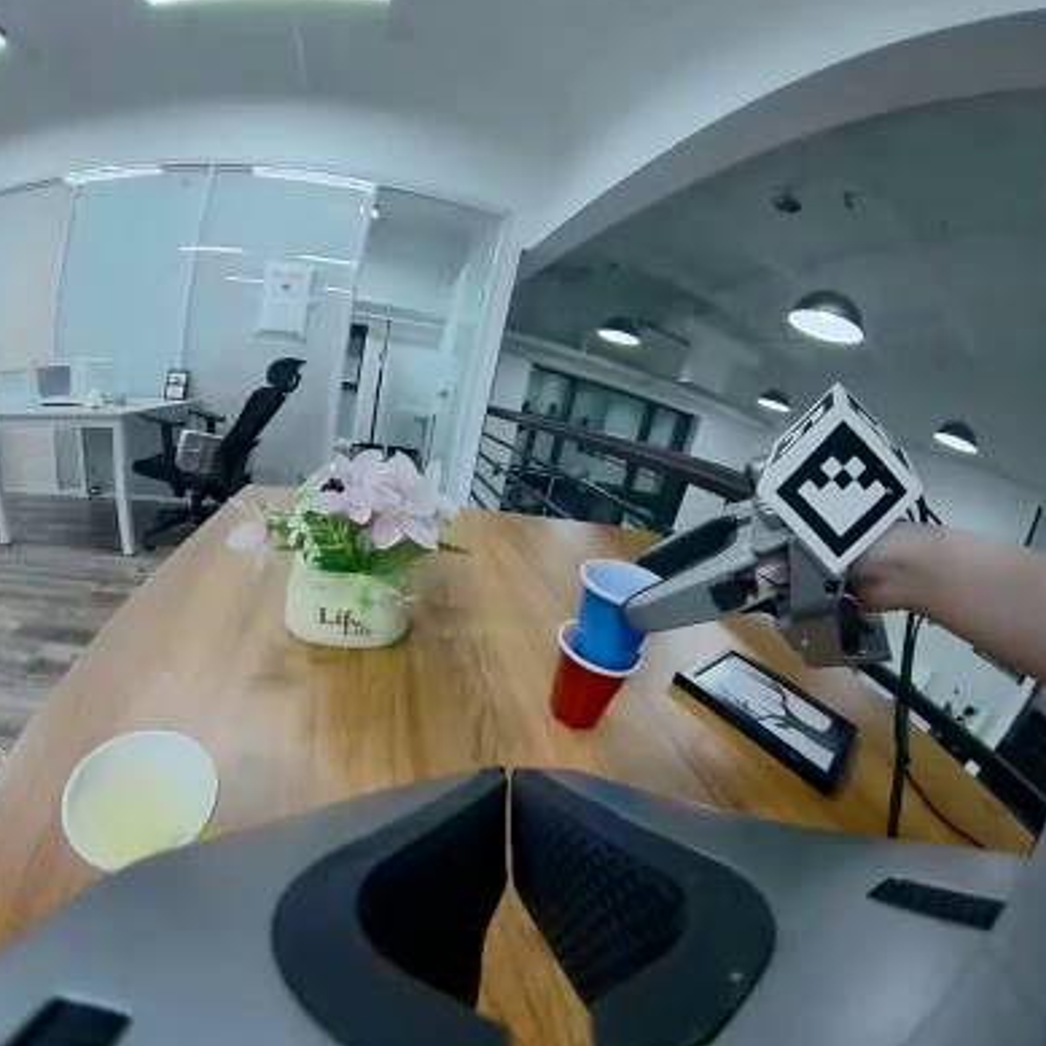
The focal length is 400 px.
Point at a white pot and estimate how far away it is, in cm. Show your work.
Pixel: (329, 609)
Edge pixels: (286, 595), (406, 624)
Apparent size = √((406 - 286)² + (624 - 595)²) = 123 px
True size ≈ 12.0 cm
Depth = focal length × true size / apparent size = 400 × 12.0 / 123 = 39.0 cm
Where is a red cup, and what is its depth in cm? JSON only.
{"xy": [587, 689], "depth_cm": 32.6}
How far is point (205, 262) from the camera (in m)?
1.939
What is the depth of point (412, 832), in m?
0.074
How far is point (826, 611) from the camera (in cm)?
20.0
